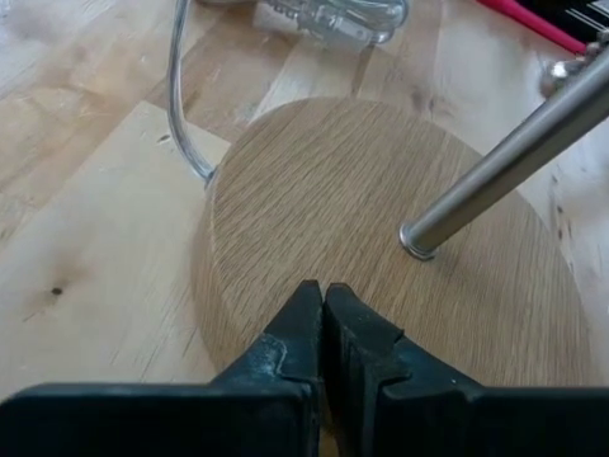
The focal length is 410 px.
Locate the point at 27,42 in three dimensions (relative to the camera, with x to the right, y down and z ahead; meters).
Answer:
(-0.109, -0.073, 0.155)

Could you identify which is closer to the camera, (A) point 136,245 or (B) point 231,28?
(A) point 136,245

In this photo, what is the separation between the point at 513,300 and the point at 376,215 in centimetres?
5.6

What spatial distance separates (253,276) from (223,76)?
0.11m

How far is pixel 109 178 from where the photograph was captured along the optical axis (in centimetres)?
13.7

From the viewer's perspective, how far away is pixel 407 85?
23.8 centimetres

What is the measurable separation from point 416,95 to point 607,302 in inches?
5.59

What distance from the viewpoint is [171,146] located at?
151 millimetres

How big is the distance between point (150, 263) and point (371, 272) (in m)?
0.07

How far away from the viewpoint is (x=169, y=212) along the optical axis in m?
0.14

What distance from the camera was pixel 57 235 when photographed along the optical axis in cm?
11.9

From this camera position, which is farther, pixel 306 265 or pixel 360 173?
pixel 360 173

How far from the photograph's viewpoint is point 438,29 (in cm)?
28.7

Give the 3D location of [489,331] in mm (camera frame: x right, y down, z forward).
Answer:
(58, 33, 133)

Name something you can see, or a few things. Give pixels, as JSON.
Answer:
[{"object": "clear cable", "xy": [178, 103]}]

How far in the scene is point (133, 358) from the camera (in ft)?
0.35

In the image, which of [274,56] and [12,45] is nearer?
[12,45]

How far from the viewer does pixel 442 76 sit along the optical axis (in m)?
0.26
